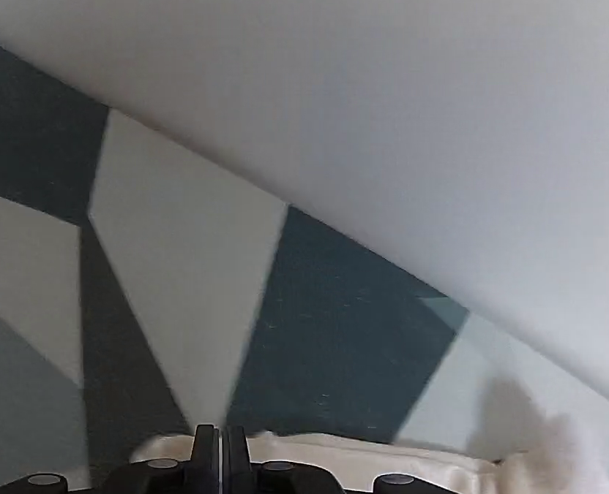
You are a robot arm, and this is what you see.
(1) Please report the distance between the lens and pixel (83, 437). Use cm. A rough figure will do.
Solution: 17 centimetres
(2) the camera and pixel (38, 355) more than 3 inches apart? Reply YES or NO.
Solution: YES
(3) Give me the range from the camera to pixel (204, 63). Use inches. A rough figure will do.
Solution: 9 inches
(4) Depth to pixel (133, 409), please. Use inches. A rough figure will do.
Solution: 7 inches
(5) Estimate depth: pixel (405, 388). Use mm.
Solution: 238 millimetres
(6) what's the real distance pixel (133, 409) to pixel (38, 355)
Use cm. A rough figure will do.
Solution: 4 centimetres
